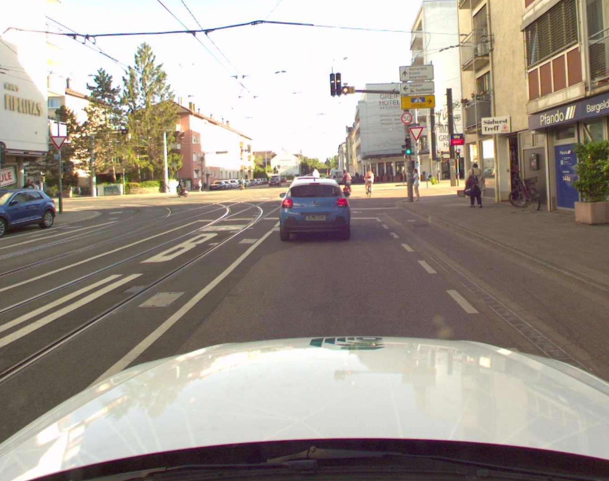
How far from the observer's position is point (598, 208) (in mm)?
9345

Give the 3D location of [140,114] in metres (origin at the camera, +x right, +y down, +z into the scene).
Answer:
(-22.54, -17.44, 61.81)

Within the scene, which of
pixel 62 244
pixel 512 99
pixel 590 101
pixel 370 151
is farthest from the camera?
pixel 370 151

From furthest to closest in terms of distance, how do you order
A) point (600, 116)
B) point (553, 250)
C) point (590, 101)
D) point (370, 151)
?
1. point (370, 151)
2. point (600, 116)
3. point (590, 101)
4. point (553, 250)

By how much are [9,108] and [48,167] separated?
4218 cm

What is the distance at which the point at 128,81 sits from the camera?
57.4 metres

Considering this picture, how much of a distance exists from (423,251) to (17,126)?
21286 millimetres

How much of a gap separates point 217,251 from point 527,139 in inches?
434

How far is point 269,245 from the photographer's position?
10131mm

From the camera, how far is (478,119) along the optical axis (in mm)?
16835

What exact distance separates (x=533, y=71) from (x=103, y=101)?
5922cm

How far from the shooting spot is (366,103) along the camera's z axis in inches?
2747

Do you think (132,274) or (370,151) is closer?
(132,274)

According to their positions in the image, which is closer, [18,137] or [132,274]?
[132,274]

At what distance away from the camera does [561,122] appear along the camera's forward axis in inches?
426

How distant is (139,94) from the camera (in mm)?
59200

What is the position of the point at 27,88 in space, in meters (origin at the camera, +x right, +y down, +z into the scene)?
(-13.63, -7.52, 22.24)

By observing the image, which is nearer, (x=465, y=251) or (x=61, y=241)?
(x=465, y=251)

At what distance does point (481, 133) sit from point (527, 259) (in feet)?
32.2

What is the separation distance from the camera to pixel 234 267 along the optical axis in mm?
7895

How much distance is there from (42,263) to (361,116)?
66.0m

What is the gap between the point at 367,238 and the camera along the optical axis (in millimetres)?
10710

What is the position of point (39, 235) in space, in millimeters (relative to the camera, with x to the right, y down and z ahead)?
(-8487, -290, 15281)
